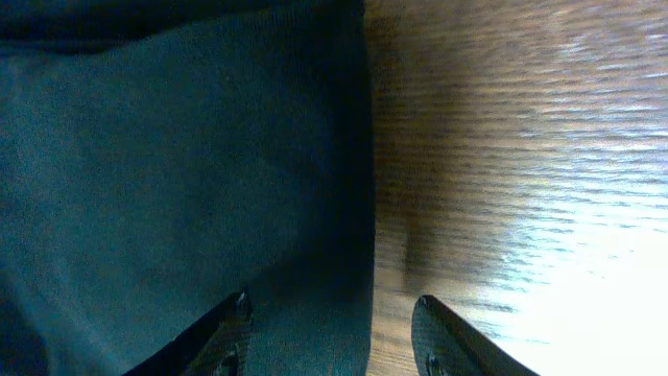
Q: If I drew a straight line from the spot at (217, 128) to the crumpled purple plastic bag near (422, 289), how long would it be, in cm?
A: no crumpled purple plastic bag in this image
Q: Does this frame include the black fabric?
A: yes
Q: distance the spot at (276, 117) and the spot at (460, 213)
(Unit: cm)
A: 5.8
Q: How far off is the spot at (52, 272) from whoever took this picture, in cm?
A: 15.8
